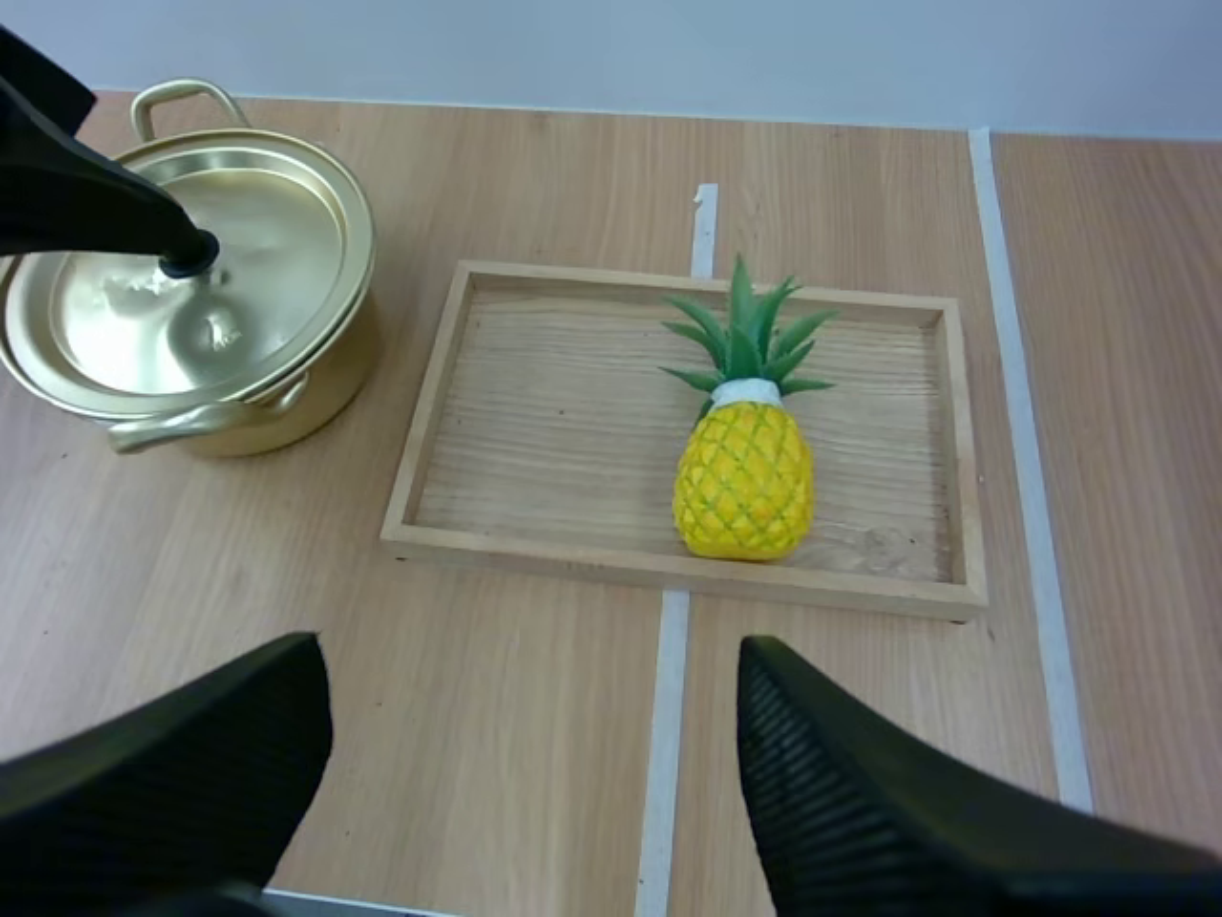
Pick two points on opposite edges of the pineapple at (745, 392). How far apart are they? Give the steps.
Real span: about 12.2 cm
Edges: (736, 559), (751, 284)
Span in pixels = sqrt((751 - 736)^2 + (559 - 284)^2) = 275 px
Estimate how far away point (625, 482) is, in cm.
35.2
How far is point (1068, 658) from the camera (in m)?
0.32
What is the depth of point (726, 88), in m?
0.45
